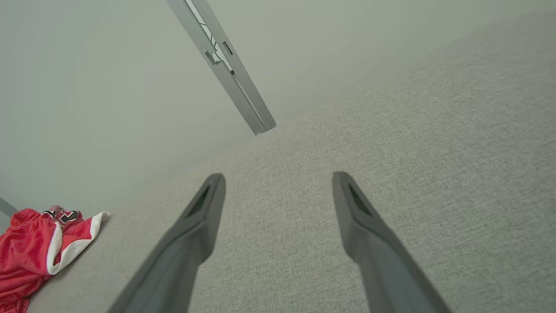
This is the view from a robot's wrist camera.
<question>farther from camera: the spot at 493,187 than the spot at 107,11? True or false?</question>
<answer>false</answer>
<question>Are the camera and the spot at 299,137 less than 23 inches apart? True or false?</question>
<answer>true</answer>
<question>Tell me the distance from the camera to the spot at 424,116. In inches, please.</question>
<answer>11.7 inches</answer>
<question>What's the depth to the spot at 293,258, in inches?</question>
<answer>9.2 inches</answer>
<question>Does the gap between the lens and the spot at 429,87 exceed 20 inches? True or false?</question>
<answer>false</answer>
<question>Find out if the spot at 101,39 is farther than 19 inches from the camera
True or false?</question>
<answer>true</answer>
